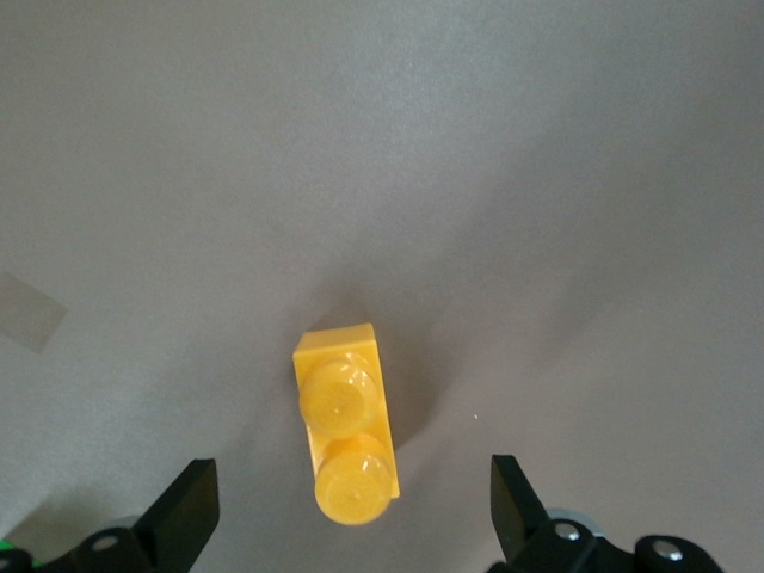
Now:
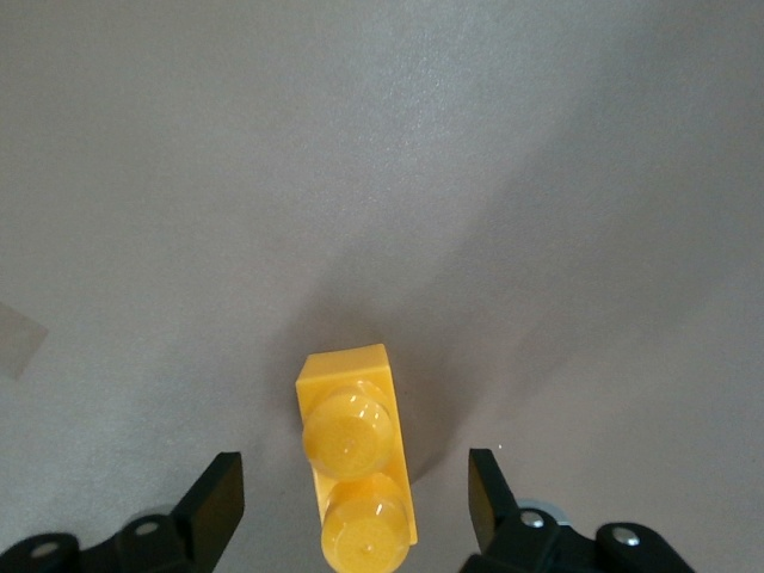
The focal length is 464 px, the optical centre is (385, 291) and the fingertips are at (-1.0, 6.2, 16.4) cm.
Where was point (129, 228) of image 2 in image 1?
[141, 216]
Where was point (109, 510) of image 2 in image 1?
[123, 471]
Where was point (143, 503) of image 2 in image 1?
[154, 465]
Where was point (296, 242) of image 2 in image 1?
[293, 231]
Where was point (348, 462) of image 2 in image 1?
[339, 421]
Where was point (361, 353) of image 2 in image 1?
[350, 331]
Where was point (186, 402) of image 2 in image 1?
[193, 375]
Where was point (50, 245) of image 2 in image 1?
[69, 231]
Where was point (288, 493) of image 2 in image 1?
[285, 457]
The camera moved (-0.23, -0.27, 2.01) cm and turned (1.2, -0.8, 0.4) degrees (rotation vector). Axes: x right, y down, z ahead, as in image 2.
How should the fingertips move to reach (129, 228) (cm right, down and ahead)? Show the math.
Match in image 1: (141, 216)
Lens distortion: small
With the camera's turn undone = (141, 216) rotated by (-1.2, 0.8, -0.4) degrees = (149, 228)
Disparity in x = 149 - 129 = 20 px
Pixels from centre = 149 - 385 = -236 px
Depth = (focal length * move right - pixels from centre * move ahead) / disparity = (464 * (-0.23) - (-236) * 2.01) / 20 = (-106.72 - (-474.36)) / 20 = 367.64 / 20 = 18.4 cm
Right of the camera = (x - centre x) * depth / focal length = (129 - 385) * 18.4 / 464 = -10.2 cm
Down from the camera = (y - centre y) * depth / focal length = (228 - 291) * 18.4 / 464 = -2.5 cm
Offset = (right, down, depth) - fingertips = (-10.2, -2.5, 18.4) - (-1.0, 6.2, 16.4) = (-9.2, -8.7, 2.0) cm
Between the fingers? no
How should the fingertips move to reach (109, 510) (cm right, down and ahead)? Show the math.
Match in image 1: (123, 471)
Lens distortion: small
With the camera's turn undone = (123, 471) rotated by (-1.2, 0.8, -0.4) degrees = (131, 483)
Disparity in y = 483 - 510 = -27 px
Pixels from centre = 483 - 291 = 192 px
Depth = (focal length * move down - pixels from centre * move ahead) / disparity = (464 * (-0.27) - 192 * 2.01) / (-27) = (-125.28 - 385.92) / (-27) = -511.2 / (-27) = 18.9 cm
Right of the camera ≈ -11.4 cm
Down from the camera ≈ 9.0 cm
Offset = (right, down, depth) - fingertips = (-11.4, 9.0, 18.9) - (-1.0, 6.2, 16.4) = (-10.4, 2.8, 2.5) cm
Between the fingers? no
